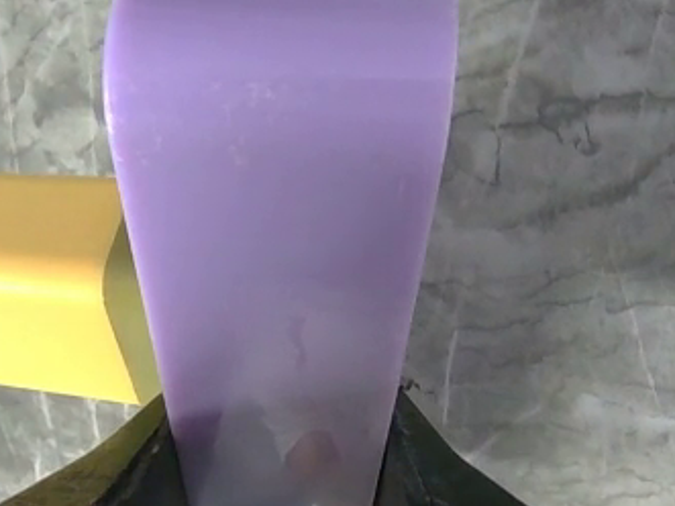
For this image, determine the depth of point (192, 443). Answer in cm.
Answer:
11.5 cm
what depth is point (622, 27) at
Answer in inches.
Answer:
5.7 in
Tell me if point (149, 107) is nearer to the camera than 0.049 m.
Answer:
no
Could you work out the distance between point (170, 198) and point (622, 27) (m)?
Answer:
0.100 m
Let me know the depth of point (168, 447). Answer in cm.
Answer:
11.2 cm
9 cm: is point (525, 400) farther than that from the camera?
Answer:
yes
